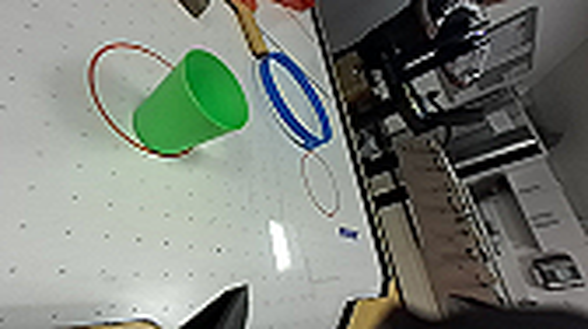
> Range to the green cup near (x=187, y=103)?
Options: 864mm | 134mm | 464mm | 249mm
249mm
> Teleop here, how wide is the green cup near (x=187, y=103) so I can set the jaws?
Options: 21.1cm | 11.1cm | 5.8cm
5.8cm
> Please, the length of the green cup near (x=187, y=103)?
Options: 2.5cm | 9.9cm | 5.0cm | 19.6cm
9.9cm
